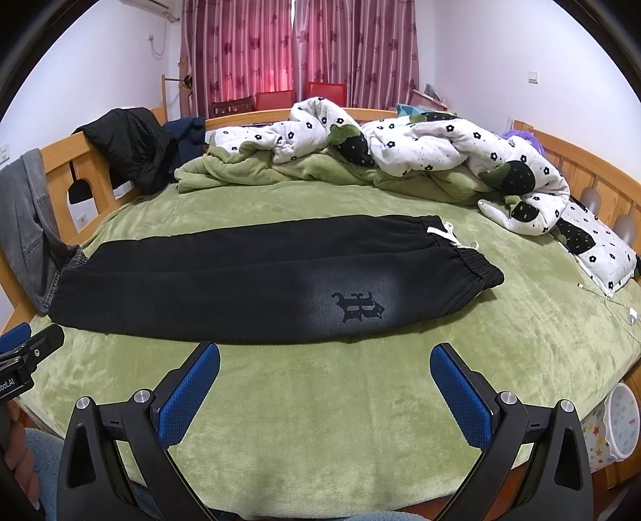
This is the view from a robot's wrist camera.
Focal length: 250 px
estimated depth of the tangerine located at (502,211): tangerine not found
nearest pick (point (198,309), point (511,176)): point (198,309)
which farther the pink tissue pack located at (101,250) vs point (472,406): pink tissue pack not found
point (199,244) camera distance: 0.50 m
closest between point (317,216) and the black pants located at (353,289): the black pants located at (353,289)
the bedspread located at (321,401) camera range: 0.25 m
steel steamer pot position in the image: not visible
